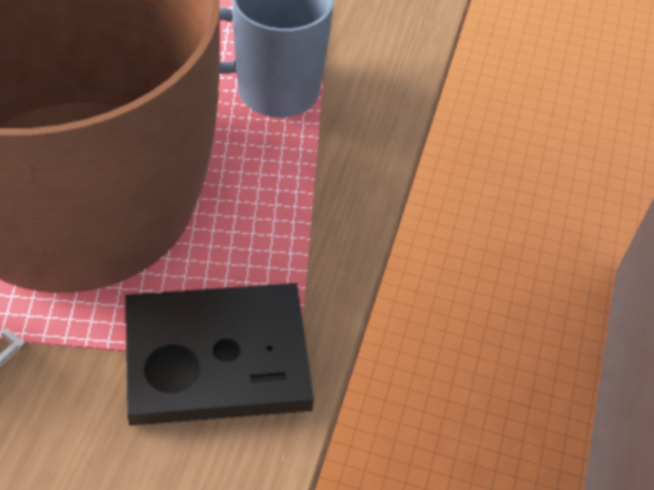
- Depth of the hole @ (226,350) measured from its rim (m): 0.011
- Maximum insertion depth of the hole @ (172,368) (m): 0.012
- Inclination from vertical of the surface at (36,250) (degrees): 8
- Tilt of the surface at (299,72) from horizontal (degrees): 87
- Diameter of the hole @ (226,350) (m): 0.018
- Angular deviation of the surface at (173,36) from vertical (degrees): 5
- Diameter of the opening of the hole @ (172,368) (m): 0.035
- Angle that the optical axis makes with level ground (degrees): 53
